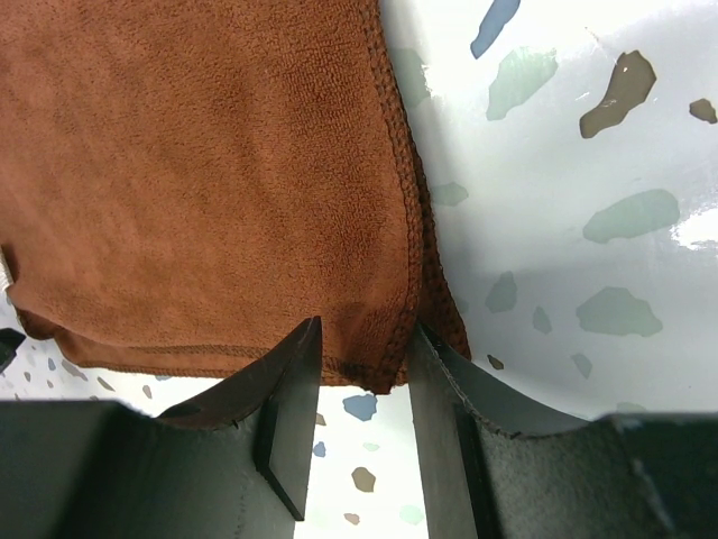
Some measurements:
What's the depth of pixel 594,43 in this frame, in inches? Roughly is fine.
Somewhere near 4 inches.
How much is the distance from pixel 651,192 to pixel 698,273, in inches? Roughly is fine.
They're about 1 inch apart.
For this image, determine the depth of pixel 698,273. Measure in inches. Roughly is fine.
4 inches.
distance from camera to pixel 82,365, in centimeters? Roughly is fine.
About 29 centimeters from the camera.
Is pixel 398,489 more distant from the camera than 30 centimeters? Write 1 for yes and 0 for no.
0
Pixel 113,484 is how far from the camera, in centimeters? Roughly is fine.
The depth is 3 centimeters.
